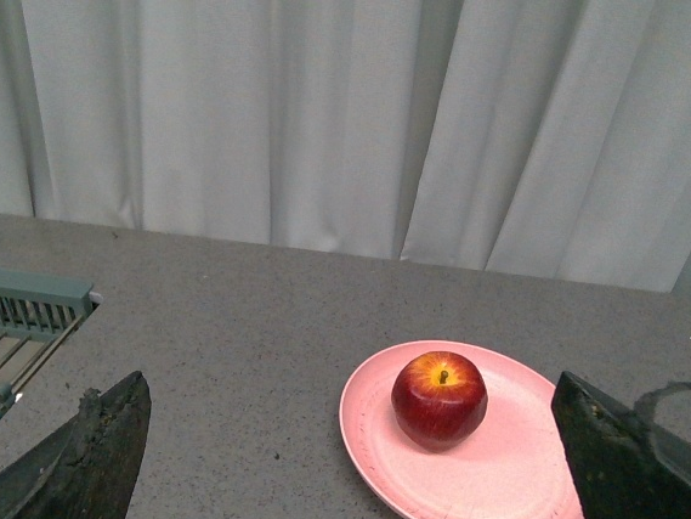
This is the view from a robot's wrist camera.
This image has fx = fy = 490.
**Question:** Is the gripper to the left or right of the plate at pixel (498, 492) in the image?
**Answer:** left

**Question:** As seen in the picture, which way should the gripper move horizontally to make room between itself and the apple?
**Answer:** left

**Question:** Which way, up or down in the image, would the apple have to slide to end up at the plate at pixel (498, 492)?
**Answer:** down

